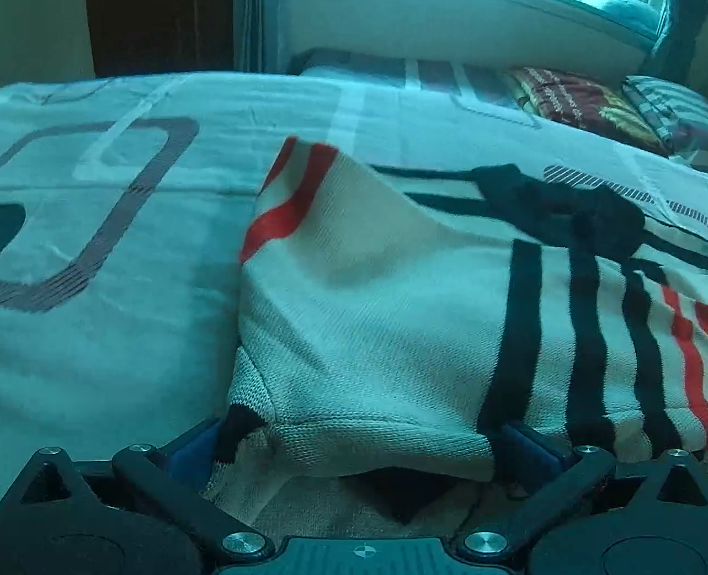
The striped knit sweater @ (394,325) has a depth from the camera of 17.2 cm.
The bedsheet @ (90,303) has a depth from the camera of 19.8 cm.
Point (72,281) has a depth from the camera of 20.8 cm.
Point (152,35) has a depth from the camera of 156.1 cm.
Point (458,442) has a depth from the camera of 12.2 cm.
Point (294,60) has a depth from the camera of 160.2 cm.
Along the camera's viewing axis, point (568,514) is 6.6 cm out.
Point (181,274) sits 21.8 cm from the camera.
